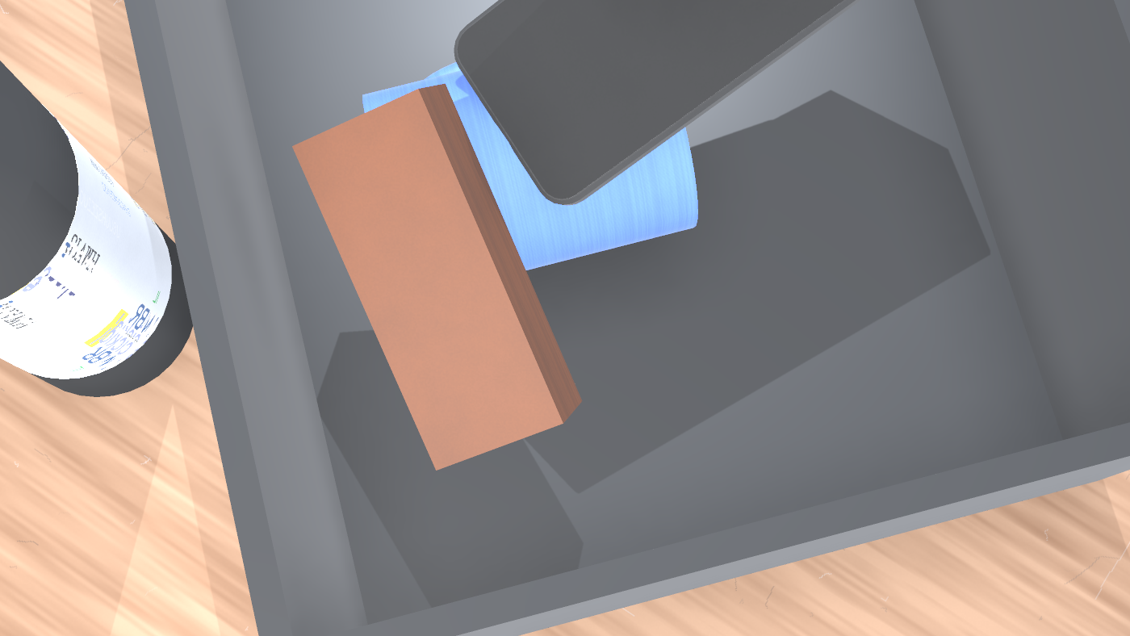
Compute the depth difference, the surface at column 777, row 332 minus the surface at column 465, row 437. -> Looks like 9.2 centimetres.
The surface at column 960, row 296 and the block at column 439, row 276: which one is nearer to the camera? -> The block at column 439, row 276 is the nearer one.
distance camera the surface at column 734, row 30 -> Roughly 51.1 centimetres from the viewpoint.
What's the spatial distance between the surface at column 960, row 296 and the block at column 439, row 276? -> 22.7 centimetres
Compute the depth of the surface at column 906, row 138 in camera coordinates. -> 62.4 centimetres from the camera.
